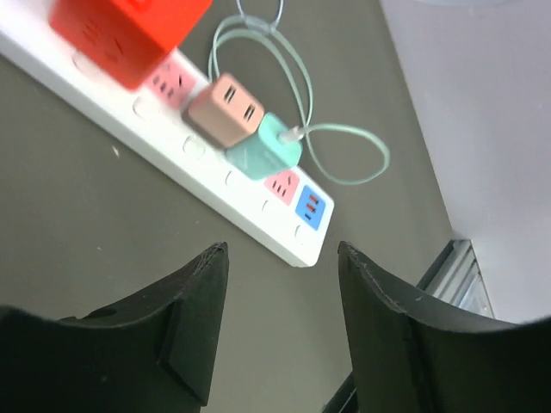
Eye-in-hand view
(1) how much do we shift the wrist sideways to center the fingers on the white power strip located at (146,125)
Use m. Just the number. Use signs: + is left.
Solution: 0.093
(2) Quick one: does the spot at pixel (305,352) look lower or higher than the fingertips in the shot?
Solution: lower
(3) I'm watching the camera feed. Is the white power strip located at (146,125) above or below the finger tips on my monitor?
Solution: above
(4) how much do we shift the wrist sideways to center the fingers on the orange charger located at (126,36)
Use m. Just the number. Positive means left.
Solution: 0.086
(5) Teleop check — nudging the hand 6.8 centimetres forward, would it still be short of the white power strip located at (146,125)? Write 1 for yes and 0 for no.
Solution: 1
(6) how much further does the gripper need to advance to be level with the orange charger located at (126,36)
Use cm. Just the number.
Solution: 10.7
